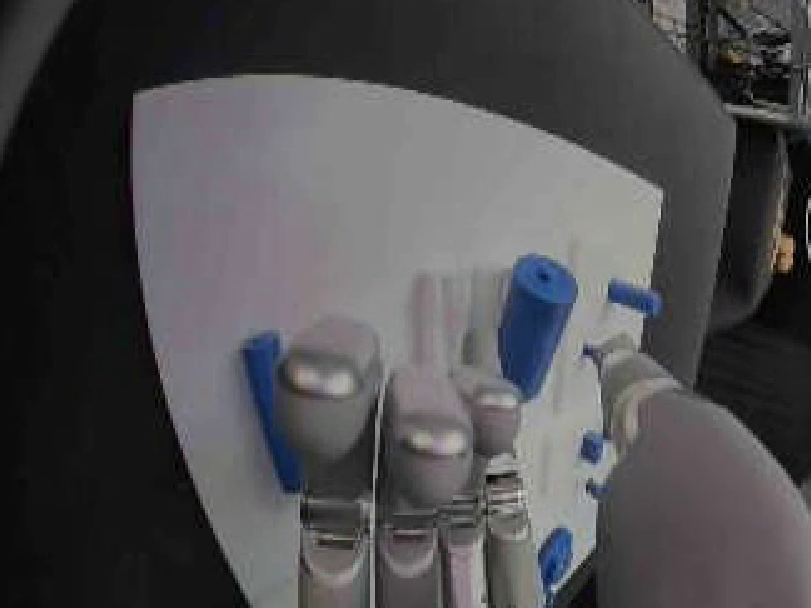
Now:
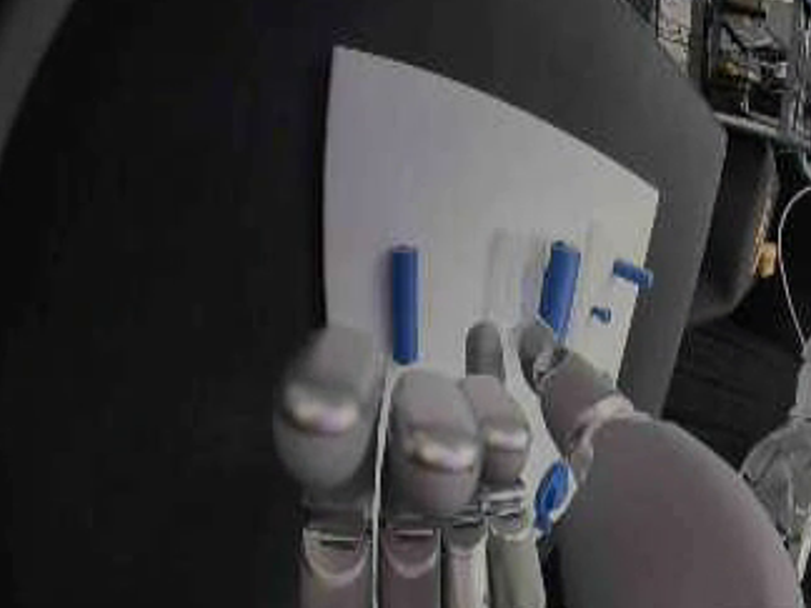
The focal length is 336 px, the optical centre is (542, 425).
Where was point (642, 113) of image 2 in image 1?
[632, 98]
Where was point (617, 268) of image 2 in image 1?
[615, 294]
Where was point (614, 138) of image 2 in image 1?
[597, 131]
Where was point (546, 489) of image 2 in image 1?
[548, 555]
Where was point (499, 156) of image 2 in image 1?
[417, 175]
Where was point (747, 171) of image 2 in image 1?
[757, 164]
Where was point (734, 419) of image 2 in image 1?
[761, 426]
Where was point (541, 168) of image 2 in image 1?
[489, 181]
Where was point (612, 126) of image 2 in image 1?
[592, 115]
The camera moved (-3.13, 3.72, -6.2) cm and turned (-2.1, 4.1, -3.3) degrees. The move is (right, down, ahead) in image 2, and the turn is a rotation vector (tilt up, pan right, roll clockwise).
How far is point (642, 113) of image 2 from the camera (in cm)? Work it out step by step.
Match in image 1: (632, 98)
Lens distortion: too large to triangulate
Depth ≈ 28.1 cm
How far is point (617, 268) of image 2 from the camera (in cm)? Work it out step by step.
Match in image 1: (615, 294)
Lens distortion: too large to triangulate
Depth ≈ 32.7 cm
